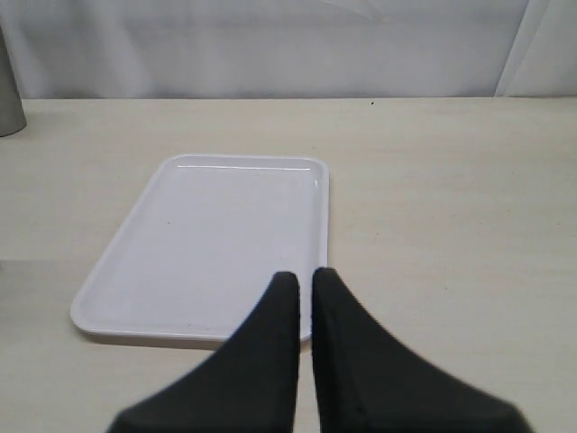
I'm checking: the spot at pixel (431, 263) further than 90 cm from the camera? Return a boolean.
False
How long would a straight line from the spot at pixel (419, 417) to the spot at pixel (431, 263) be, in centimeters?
~37.6 cm
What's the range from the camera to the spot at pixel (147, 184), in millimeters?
~502 mm
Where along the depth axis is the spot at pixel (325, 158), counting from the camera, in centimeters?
~56.9 cm
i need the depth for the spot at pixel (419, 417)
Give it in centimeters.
~5.2 cm
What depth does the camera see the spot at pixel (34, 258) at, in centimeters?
~41.9 cm
